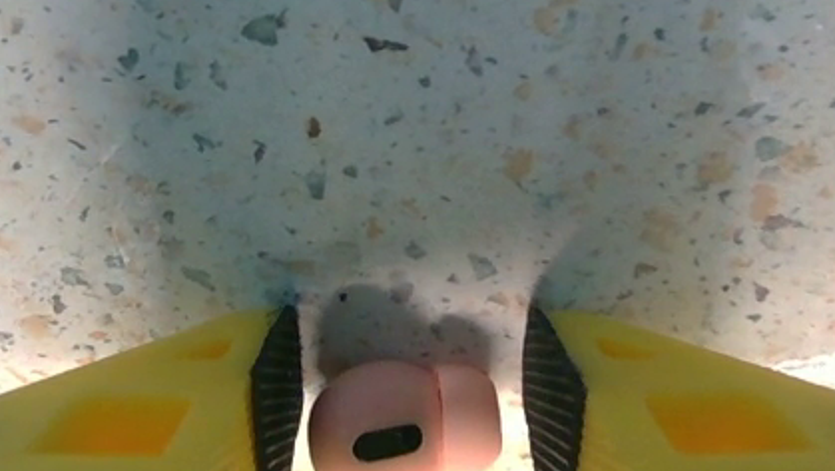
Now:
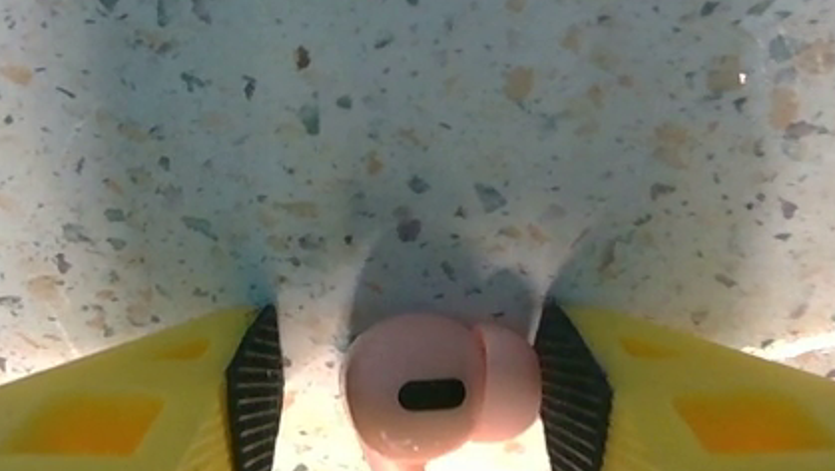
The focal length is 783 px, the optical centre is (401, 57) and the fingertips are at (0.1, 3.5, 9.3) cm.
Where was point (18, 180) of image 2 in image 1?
[21, 223]
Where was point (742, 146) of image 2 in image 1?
[723, 234]
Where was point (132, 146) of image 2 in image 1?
[138, 199]
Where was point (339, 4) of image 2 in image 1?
[353, 81]
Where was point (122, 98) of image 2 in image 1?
[132, 153]
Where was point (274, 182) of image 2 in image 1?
[275, 240]
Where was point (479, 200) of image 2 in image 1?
[471, 268]
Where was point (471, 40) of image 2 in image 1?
[477, 122]
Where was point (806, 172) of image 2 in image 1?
[779, 261]
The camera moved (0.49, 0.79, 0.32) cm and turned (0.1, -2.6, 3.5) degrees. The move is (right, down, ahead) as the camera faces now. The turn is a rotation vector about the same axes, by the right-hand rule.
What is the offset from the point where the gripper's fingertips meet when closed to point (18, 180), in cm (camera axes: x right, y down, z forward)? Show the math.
Match in image 1: (21, 223)
Lens distortion: small
Without the rotation = (21, 223) rotated by (-0.1, 2.6, -3.5) degrees = (74, 242)
Disparity in y = 242 - 180 = 62 px
Pixels from centre = 242 - 57 = 185 px
Depth = (focal length * move down - pixels from centre * move ahead) / disparity = (783 * 0.79 - 185 * 0.32) / 62 = (618.57 - 59.2) / 62 = 559.37 / 62 = 9.0 cm
Right of the camera = (x - centre x) * depth / focal length = (18 - 401) * 9.0 / 783 = -4.4 cm
Down from the camera = (y - centre y) * depth / focal length = (180 - 57) * 9.0 / 783 = 1.4 cm
From the fingertips = (right, down, depth) - fingertips = (-4.4, 1.4, 9.0) - (0.1, 3.5, 9.3) = (-4.5, -2.1, -0.3) cm
Between the fingers? no
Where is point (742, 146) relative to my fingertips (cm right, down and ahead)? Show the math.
Match in image 1: (723, 234)
Lens distortion: small
Without the rotation = (723, 234) rotated by (-0.1, 2.6, -3.5) degrees = (776, 218)
Disparity in y = 218 - 146 = 72 px
Pixels from centre = 218 - 57 = 161 px
Depth = (focal length * move down - pixels from centre * move ahead) / disparity = (783 * 0.79 - 161 * 0.32) / 72 = (618.57 - 51.52) / 72 = 567.05 / 72 = 7.9 cm
Right of the camera = (x - centre x) * depth / focal length = (742 - 401) * 7.9 / 783 = 3.4 cm
Down from the camera = (y - centre y) * depth / focal length = (146 - 57) * 7.9 / 783 = 0.9 cm
From the fingertips = (right, down, depth) - fingertips = (3.4, 0.9, 7.9) - (0.1, 3.5, 9.3) = (3.3, -2.6, -1.4) cm
Between the fingers? no
